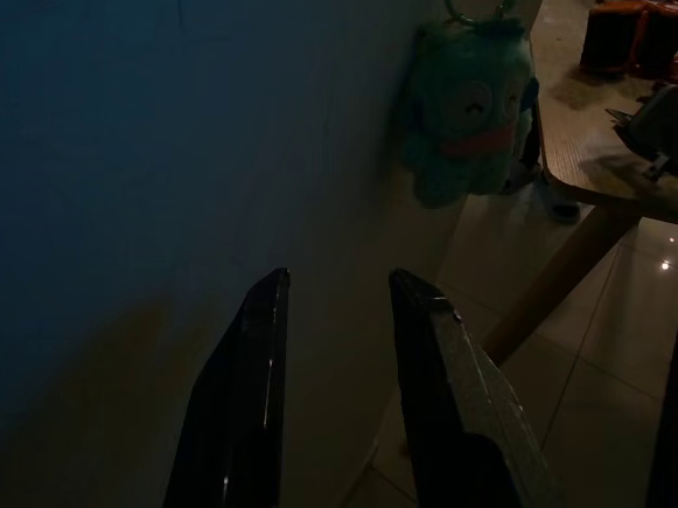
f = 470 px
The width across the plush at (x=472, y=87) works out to 7.9 cm.
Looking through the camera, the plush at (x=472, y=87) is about 23.2 cm away.
